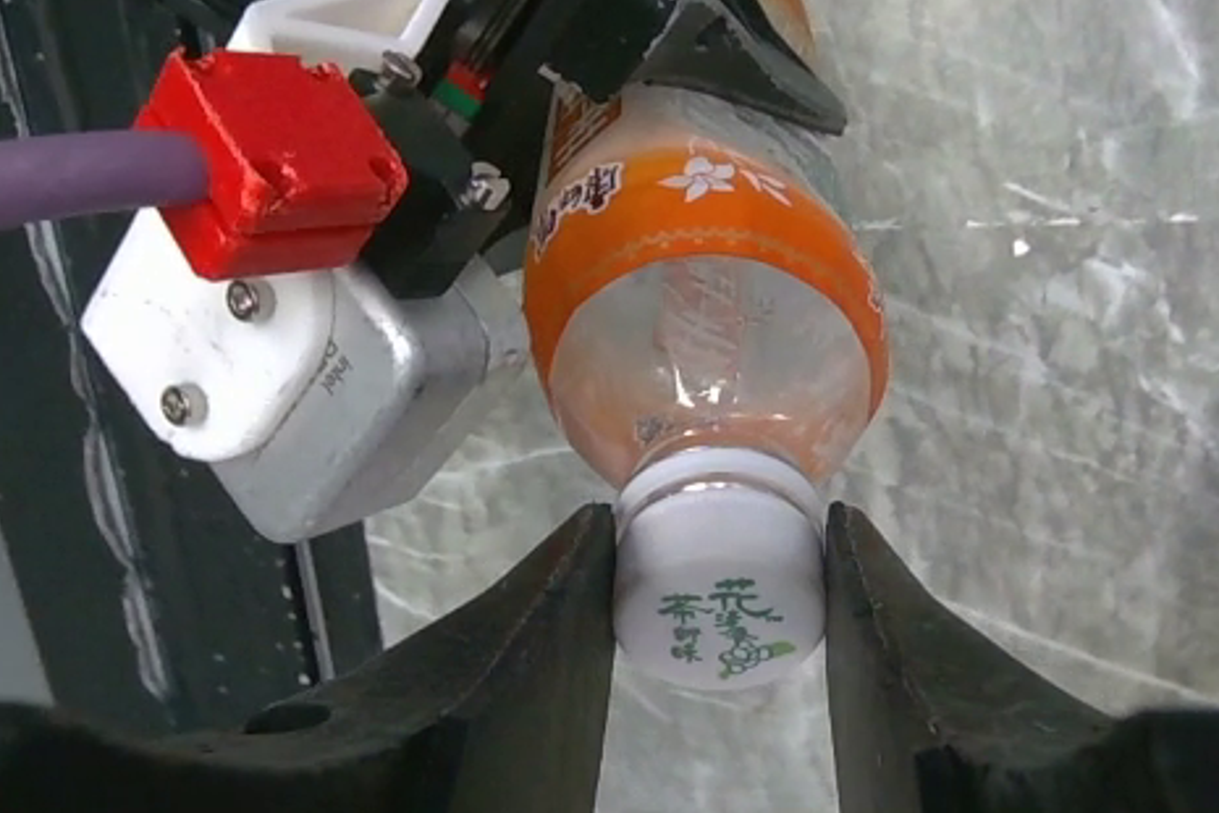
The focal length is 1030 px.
Would the bottle at x=698, y=289 make it through a 0.1 meters-wide passage? Answer yes or no.
yes

